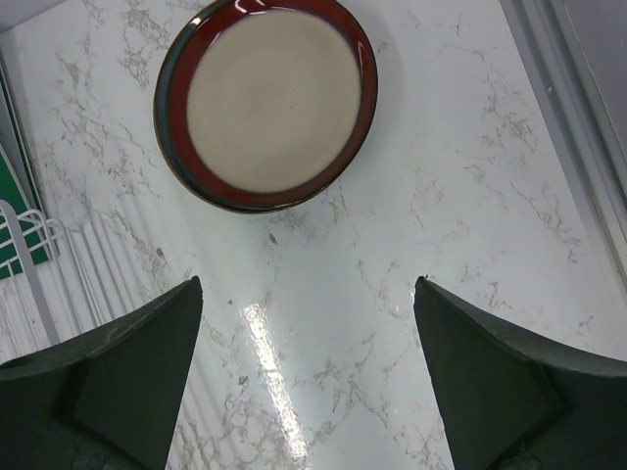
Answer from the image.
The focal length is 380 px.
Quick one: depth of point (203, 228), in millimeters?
I'd estimate 407 millimeters.
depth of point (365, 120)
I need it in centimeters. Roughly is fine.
Roughly 32 centimeters from the viewpoint.
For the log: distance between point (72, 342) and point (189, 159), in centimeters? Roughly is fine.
Roughly 30 centimeters.
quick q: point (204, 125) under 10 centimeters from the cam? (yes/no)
No.
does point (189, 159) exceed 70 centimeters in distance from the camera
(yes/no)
No.
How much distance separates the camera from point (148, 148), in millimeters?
Maybe 420 millimeters.
